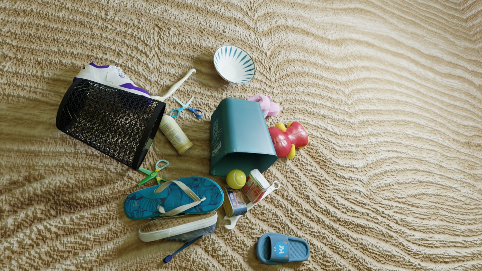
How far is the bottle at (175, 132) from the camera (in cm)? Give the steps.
Opposite edges: (162, 115), (188, 149)
Real size across the view ≈ 14.1 cm
Size in the image = √((188 - 162)² + (149 - 115)²) = 43 px
Focal length ≈ 350 px
Distance from the camera = focal length · real size / size in the image = 350 · 14.1 / 43 = 114.8 cm
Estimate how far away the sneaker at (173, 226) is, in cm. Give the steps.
Opposite edges: (138, 234), (217, 213)
Real size across the view ≈ 24.2 cm
Size in the image = √((217 - 138)² + (234 - 213)²) = 82 px
Distance from the camera = focal length · real size / size in the image = 350 · 24.2 / 82 = 103.3 cm
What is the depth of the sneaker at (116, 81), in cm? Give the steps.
Opposite edges: (73, 78), (150, 95)
Real size across the view ≈ 25.4 cm
Size in the image = √((150 - 73)² + (95 - 78)²) = 79 px
Distance from the camera = focal length · real size / size in the image = 350 · 25.4 / 79 = 112.5 cm
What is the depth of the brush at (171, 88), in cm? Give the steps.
Opposite edges: (153, 99), (196, 70)
Real size across the view ≈ 18.1 cm
Size in the image = √((196 - 153)² + (99 - 70)²) = 52 px
Distance from the camera = focal length · real size / size in the image = 350 · 18.1 / 52 = 121.8 cm
